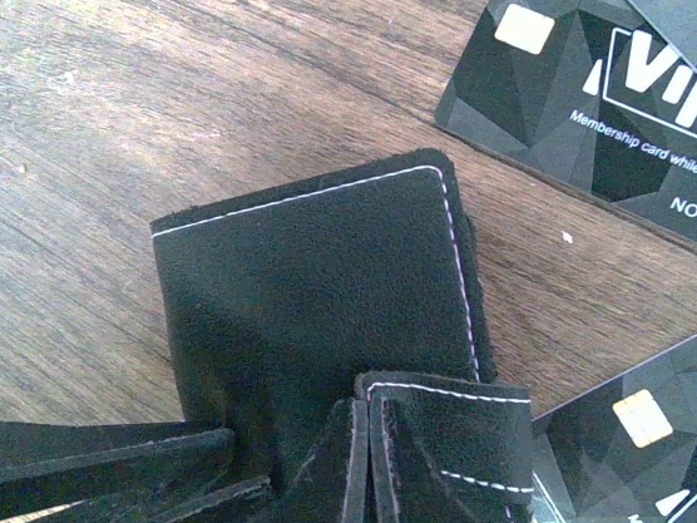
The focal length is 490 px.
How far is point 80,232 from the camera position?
0.134m

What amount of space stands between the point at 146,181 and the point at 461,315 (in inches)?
3.49

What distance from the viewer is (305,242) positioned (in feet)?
0.331

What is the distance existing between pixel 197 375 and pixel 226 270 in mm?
26

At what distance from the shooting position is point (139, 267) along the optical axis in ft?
0.428

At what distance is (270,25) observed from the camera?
119 mm

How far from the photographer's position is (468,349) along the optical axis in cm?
9.4

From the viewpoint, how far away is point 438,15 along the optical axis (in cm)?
11.1

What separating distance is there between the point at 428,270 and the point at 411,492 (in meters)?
0.044

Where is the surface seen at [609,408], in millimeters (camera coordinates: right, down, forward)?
(58, 32, 106)

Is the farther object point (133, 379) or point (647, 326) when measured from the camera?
point (133, 379)

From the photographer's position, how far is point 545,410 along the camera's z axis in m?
0.110

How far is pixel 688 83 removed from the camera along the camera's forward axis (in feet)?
0.324

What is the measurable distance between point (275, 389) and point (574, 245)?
7.3 cm

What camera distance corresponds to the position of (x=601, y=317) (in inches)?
4.17

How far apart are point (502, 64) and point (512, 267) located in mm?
46

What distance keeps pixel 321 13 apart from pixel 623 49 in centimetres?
6.9

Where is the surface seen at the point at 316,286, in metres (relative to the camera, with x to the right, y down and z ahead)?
(-0.007, 0.005, 0.101)

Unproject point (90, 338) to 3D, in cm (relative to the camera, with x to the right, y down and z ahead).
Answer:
(-7.1, 2.1, 13.5)

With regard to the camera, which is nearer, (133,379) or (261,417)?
(261,417)
